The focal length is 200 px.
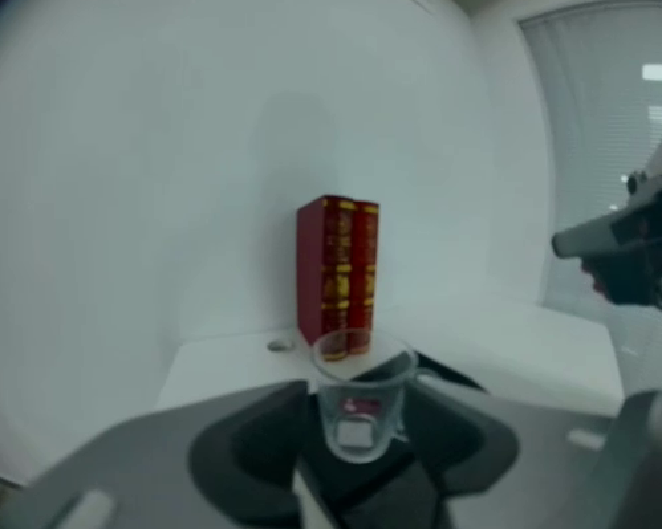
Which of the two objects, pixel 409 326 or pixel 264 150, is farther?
pixel 409 326

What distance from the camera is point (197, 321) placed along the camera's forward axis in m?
0.369

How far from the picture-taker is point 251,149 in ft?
1.239

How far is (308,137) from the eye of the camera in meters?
0.422

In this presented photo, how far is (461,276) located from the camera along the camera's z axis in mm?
744

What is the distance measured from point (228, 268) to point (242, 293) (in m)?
0.059

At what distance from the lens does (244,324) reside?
41.2cm

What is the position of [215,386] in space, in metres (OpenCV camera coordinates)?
(-0.171, 0.170, 0.240)

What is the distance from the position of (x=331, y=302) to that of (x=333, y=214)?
13.3 cm

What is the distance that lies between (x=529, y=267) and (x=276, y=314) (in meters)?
1.046

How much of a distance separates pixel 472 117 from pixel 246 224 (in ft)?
3.442

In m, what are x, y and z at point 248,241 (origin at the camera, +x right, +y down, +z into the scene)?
(-0.168, -0.047, 0.400)

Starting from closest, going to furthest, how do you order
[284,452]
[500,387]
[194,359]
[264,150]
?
[284,452], [500,387], [194,359], [264,150]

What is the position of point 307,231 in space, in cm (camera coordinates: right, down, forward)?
(-4.3, -5.9, 35.9)

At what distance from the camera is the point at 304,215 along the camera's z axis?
1.228 ft

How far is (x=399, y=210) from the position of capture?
0.556m

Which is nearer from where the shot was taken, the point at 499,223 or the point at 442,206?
the point at 442,206

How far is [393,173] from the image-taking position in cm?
53.1

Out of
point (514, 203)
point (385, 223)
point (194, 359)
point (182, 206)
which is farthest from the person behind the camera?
point (514, 203)

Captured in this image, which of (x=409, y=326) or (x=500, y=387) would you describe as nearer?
(x=500, y=387)

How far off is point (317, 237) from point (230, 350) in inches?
10.48

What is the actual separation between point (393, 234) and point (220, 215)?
1.425ft

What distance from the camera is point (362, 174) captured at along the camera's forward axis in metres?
0.490
